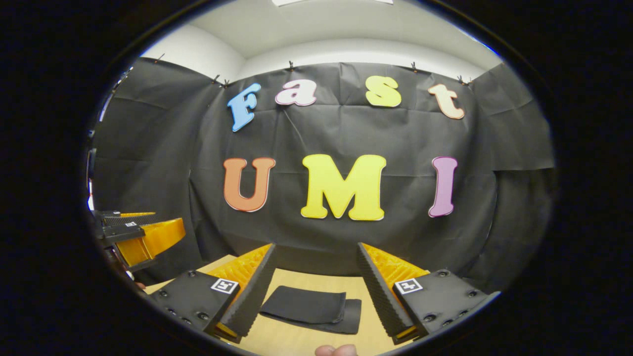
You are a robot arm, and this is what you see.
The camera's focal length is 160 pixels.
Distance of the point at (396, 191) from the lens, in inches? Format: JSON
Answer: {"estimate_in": 24.2}
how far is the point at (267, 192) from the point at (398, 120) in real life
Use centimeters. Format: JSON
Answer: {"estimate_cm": 75.2}
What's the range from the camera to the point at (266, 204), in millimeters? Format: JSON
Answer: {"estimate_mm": 713}
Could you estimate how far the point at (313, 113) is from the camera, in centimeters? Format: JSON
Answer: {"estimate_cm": 72.8}
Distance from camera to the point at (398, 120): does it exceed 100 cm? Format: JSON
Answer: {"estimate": false}
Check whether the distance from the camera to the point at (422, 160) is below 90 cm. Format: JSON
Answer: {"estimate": true}
